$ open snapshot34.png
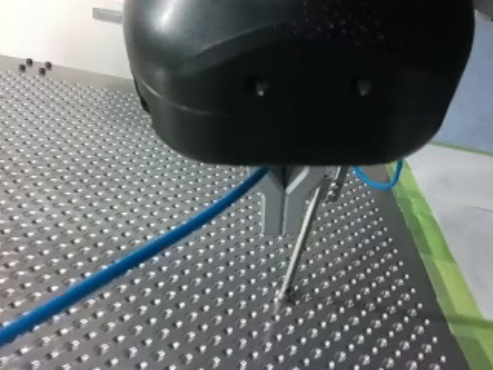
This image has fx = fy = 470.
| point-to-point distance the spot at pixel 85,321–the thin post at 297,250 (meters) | 0.173 |
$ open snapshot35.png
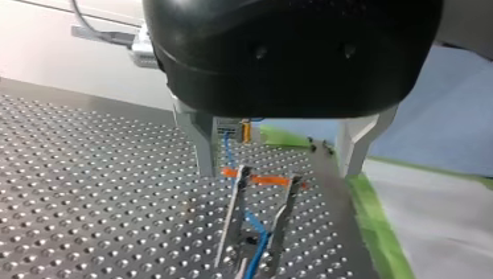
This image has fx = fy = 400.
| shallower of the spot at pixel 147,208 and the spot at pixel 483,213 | spot at pixel 147,208 |
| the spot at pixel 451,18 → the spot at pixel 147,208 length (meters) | 1.083 |
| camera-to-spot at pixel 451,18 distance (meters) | 1.144 |
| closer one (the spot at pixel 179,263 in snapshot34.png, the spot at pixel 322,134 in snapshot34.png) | spot at pixel 322,134 in snapshot34.png |
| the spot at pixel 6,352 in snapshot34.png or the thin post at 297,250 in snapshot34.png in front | spot at pixel 6,352 in snapshot34.png |
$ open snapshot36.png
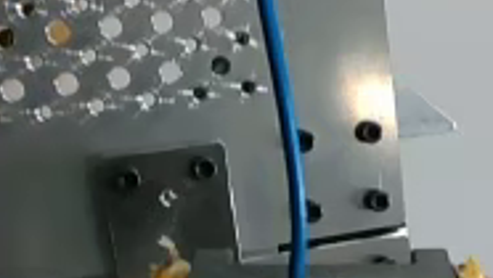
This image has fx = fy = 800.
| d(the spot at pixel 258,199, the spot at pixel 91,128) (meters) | 0.073 |
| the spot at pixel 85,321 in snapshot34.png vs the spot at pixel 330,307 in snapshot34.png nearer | spot at pixel 85,321 in snapshot34.png |
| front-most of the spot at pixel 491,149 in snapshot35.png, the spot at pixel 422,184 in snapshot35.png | spot at pixel 422,184 in snapshot35.png |
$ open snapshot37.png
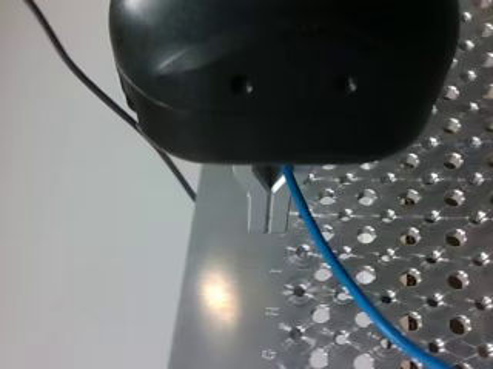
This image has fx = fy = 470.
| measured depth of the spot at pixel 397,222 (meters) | 0.232 |
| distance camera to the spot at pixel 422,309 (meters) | 0.214 |
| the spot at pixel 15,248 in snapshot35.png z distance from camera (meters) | 0.328 |
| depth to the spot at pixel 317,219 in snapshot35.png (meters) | 0.465 |
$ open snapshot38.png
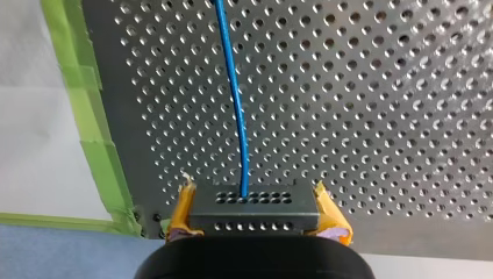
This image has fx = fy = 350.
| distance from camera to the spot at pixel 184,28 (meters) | 0.319 |
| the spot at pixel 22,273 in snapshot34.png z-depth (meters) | 0.374 |
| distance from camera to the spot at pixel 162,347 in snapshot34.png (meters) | 0.337 |
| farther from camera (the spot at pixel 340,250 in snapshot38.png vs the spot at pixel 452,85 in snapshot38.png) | spot at pixel 452,85 in snapshot38.png |
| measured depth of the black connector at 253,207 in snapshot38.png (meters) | 0.114 |
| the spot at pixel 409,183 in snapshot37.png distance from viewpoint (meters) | 0.239 |
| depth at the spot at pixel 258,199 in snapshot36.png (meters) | 0.332 |
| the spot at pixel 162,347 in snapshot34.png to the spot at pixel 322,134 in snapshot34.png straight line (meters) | 0.292 |
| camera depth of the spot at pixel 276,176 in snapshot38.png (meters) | 0.389 |
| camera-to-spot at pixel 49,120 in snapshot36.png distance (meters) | 0.319 |
